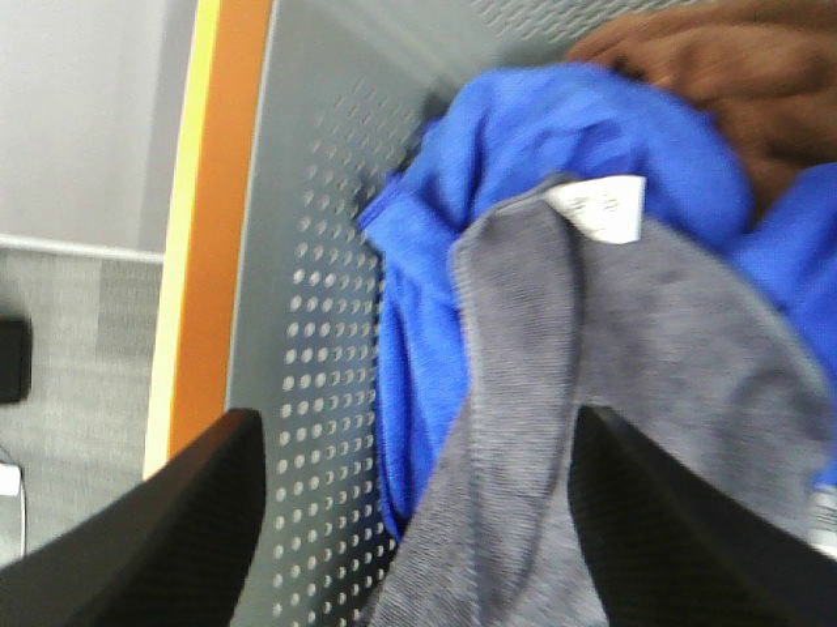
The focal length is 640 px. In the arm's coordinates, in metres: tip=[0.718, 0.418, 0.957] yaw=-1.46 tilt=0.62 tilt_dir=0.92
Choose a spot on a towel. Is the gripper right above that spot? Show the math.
Towel: at (627, 392)
Spot straight below the gripper: (578, 385)
Offset right in the picture ≈ 0.018 m
Offset up in the picture ≈ -0.001 m
Picture right, in the arm's axes = (cos(yaw), sin(yaw)) = (cos(-1.46), sin(-1.46)) = (0.111, -0.994)
Picture up, in the arm's axes = (-sin(yaw), cos(yaw)) = (0.994, 0.111)
Move = offset right · picture right + offset up · picture up = 0.018 · (0.111, -0.994) + (-0.001) · (0.994, 0.111) = (0.001, -0.018) m
New position = tip + move = (0.718, 0.418) + (0.001, -0.018) = (0.719, 0.400) m
Distance to move = √(0.001² + (-0.018)²) = 0.018 m
Lined up (within 0.02 m)? 0.018 < 0.02, so yes
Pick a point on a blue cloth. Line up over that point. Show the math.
Blue cloth: at (551, 144)
Spot straight below the gripper: (578, 385)
Offset right in the picture ≈ -0.013 m
Offset up in the picture ≈ 0.098 m
Picture right, in the arm's axes = (cos(yaw), sin(yaw)) = (cos(-1.46), sin(-1.46)) = (0.111, -0.994)
Picture up, in the arm's axes = (-sin(yaw), cos(yaw)) = (0.994, 0.111)
Move = offset right · picture right + offset up · picture up = -0.013 · (0.111, -0.994) + 0.098 · (0.994, 0.111) = (0.096, 0.024) m
New position = tip + move = (0.718, 0.418) + (0.096, 0.024) = (0.814, 0.442) m
Distance to move = √(0.096² + 0.024²) = 0.099 m
Lined up before moving (within 0.02 m)? 0.099 ≥ 0.02, so no
